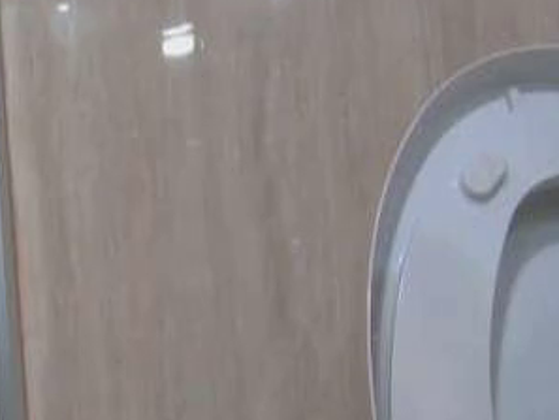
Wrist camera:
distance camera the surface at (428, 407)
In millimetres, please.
524 millimeters
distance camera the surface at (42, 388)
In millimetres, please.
777 millimeters
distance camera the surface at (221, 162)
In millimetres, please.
849 millimeters
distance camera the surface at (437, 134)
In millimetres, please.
645 millimeters
